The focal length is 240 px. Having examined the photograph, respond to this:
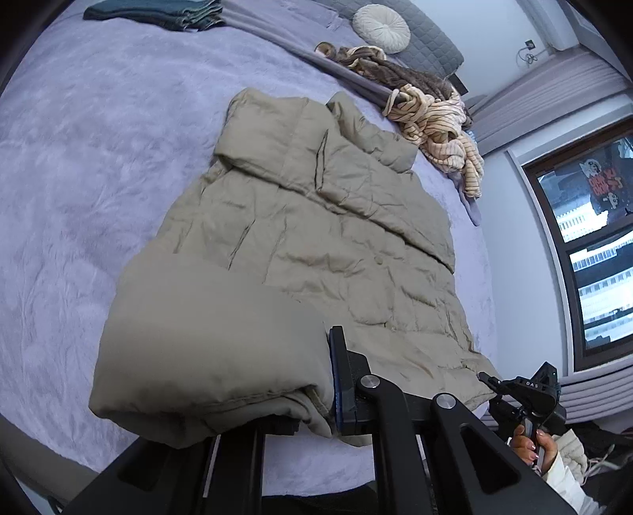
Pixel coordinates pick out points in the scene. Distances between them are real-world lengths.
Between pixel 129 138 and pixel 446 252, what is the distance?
601 millimetres

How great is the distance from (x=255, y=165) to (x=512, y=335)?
4.501 ft

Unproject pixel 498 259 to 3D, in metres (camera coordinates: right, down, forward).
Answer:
(1.060, -0.067, 1.158)

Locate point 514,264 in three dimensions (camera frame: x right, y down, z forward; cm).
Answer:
(111.0, -3.3, 106.2)

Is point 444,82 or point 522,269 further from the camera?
point 522,269

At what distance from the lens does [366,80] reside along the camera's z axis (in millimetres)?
556

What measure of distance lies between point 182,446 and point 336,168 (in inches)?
14.83

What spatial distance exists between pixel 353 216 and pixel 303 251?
12.8 cm

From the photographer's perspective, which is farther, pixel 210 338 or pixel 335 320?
pixel 335 320

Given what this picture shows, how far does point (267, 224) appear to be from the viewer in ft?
0.879

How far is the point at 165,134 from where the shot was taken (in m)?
0.234

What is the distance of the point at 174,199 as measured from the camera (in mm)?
232

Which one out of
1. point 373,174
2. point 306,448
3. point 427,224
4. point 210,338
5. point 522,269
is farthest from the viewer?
point 522,269

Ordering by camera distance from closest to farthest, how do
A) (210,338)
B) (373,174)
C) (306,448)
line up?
(210,338) < (306,448) < (373,174)

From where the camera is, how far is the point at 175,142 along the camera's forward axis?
0.243 meters

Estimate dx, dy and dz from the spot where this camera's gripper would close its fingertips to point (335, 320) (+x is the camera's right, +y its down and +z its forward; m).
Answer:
(0.018, 0.020, 0.132)

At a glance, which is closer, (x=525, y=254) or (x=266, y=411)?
(x=266, y=411)

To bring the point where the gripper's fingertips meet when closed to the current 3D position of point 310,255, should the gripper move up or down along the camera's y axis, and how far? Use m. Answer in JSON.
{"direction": "up", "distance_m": 0.052}

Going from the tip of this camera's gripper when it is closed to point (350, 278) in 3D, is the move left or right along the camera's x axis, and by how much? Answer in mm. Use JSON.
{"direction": "right", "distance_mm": 39}

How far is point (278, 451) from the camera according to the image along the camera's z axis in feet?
0.636

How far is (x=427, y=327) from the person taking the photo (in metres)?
0.359

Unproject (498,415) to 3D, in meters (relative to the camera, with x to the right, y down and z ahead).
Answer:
(0.304, 0.245, 0.275)

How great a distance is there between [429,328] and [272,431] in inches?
14.25

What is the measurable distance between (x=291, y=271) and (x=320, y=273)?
3.6 centimetres

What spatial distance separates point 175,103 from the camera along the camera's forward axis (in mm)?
244

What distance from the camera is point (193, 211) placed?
21.9 cm

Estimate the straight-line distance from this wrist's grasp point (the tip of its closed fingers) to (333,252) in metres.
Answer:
0.175
